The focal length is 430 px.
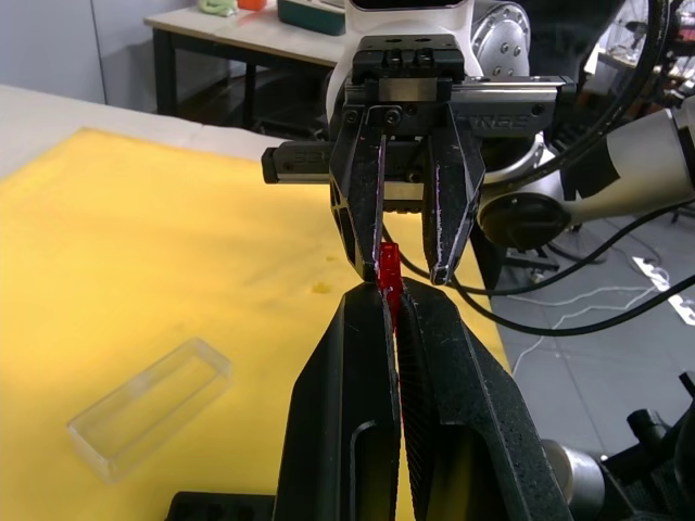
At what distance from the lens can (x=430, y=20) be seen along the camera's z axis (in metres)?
0.16

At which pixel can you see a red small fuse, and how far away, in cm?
[388,265], 9.2 cm

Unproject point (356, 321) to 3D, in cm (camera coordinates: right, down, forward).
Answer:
(0.1, 1.1, 7.6)

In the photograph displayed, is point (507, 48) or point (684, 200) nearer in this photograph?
point (507, 48)

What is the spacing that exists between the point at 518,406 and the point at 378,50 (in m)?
0.13

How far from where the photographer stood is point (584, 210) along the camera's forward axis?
1.006ft

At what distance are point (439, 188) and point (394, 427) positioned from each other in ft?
0.23

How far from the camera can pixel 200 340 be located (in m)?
0.31

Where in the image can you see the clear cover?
(149, 406)

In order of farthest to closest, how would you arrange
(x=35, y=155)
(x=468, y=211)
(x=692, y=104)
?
(x=35, y=155), (x=692, y=104), (x=468, y=211)

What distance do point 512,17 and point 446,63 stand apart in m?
0.12

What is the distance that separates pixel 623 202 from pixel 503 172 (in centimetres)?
8.6

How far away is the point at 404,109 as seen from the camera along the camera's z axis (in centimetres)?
13.9

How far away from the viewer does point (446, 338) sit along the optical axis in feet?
0.23

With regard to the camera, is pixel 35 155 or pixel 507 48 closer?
pixel 507 48

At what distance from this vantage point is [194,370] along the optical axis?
0.945 ft

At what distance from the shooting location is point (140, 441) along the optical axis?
0.24 metres

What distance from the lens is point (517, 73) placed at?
0.791 feet

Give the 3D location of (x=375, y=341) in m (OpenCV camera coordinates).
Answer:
(0.004, 0.014, 0.071)
